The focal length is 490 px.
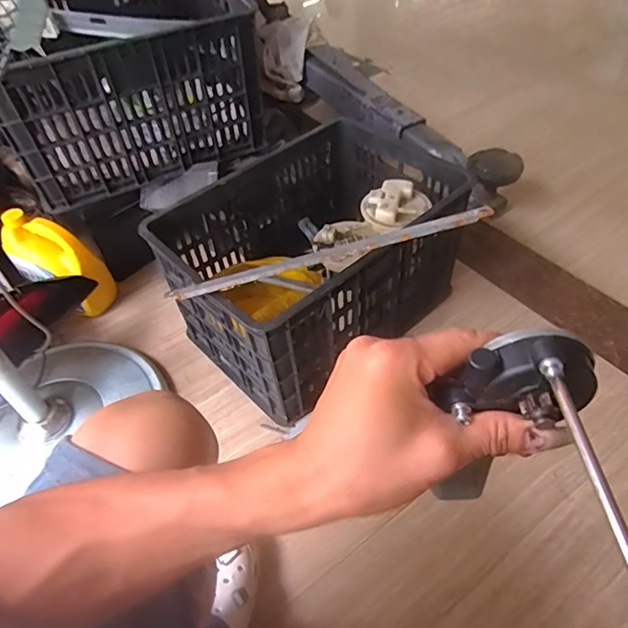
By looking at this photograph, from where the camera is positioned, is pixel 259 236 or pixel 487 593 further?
pixel 259 236

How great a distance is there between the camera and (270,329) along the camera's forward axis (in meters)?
0.66

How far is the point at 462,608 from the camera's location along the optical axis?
0.66 meters

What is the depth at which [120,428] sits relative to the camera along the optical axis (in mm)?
349

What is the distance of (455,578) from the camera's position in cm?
68.1

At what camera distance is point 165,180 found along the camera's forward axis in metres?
1.03

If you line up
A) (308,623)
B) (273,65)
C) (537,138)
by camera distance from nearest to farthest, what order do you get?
(308,623), (537,138), (273,65)

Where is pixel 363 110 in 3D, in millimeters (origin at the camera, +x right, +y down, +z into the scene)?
(142, -581, 1424)

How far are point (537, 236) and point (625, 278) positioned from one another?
21.0 cm

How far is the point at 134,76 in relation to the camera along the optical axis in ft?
2.86

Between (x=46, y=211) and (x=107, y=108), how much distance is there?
256 millimetres

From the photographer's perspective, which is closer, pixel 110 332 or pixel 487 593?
pixel 487 593

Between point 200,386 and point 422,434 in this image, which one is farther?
point 200,386

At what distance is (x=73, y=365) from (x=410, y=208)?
69.7 cm

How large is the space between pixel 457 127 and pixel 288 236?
2.422ft

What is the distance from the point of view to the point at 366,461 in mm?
231

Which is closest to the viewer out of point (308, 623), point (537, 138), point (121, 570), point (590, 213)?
point (121, 570)

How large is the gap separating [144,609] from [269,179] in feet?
2.67

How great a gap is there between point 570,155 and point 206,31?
99.3 centimetres

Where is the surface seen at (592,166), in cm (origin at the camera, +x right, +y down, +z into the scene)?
(73.4, -38.8, 130.0)

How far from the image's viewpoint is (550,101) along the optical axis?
150.0 centimetres

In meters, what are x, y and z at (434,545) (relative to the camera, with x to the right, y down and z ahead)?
(0.174, 0.333, 0.700)

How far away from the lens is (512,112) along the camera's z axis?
147.3 centimetres
